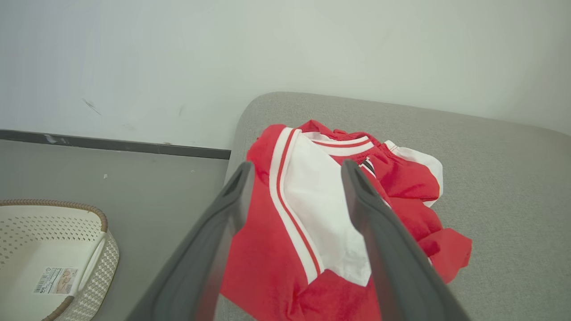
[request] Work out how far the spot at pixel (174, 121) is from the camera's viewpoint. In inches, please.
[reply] 24.6 inches.
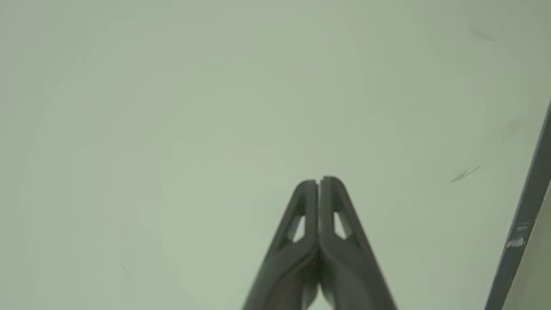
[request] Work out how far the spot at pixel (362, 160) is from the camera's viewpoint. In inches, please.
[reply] 24.8 inches.
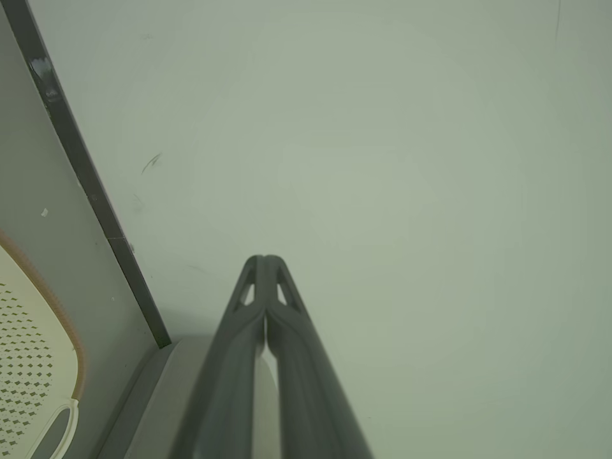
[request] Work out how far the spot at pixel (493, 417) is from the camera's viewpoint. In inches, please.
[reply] 34.2 inches.
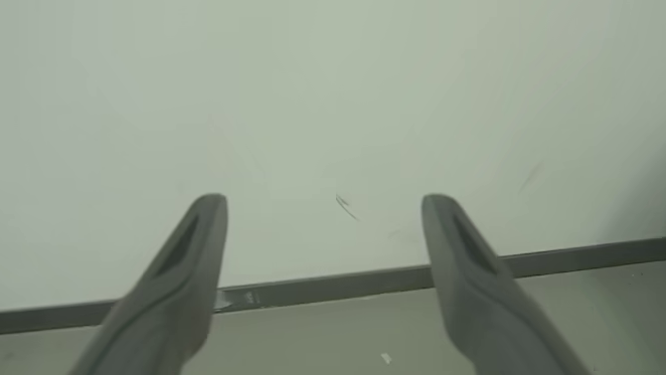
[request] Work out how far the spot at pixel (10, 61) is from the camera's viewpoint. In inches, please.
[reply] 20.2 inches.
